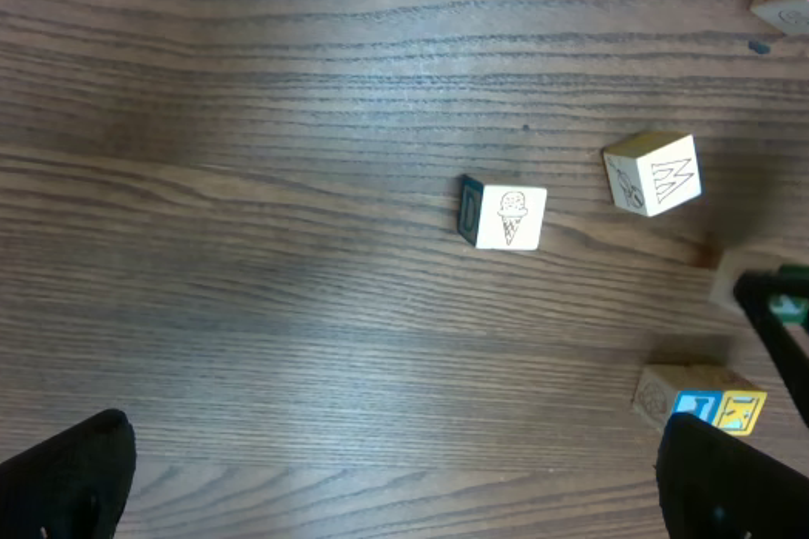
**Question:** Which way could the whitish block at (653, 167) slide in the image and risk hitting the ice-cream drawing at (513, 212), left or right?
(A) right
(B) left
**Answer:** B

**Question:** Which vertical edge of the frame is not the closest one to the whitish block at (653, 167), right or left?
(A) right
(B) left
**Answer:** B

